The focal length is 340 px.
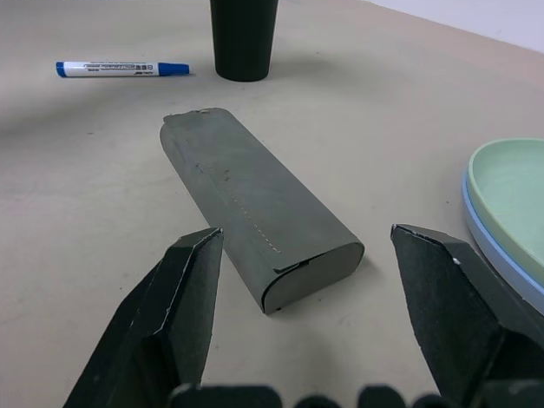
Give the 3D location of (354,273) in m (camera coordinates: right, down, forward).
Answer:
(0.042, 0.035, 0.174)

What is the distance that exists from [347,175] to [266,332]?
12.8 cm

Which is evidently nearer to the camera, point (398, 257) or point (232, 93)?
point (398, 257)

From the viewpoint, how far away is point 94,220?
181 mm

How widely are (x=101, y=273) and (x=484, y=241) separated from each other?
0.190 metres

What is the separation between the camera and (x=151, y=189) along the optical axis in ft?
0.676

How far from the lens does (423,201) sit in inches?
8.69

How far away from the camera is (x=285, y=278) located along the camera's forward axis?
0.137 m

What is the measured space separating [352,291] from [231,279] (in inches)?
2.32

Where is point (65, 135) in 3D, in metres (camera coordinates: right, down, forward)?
(-0.147, -0.049, 0.239)

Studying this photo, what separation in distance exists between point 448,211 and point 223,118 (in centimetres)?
15.9

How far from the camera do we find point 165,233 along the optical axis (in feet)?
0.594

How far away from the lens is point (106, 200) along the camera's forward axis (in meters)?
0.194

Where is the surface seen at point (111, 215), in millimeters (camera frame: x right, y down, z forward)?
(-88, 6, 185)

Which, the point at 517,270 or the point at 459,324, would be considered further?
the point at 517,270

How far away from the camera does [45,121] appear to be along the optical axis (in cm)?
25.2

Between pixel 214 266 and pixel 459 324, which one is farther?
pixel 214 266

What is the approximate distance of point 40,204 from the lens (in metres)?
0.186

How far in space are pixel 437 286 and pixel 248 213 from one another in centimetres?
9.8

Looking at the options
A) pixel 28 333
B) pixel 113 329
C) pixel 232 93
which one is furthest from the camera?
pixel 232 93

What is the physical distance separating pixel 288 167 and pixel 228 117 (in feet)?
0.175

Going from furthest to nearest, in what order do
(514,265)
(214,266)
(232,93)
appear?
1. (232,93)
2. (514,265)
3. (214,266)

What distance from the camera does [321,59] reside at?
0.419 m
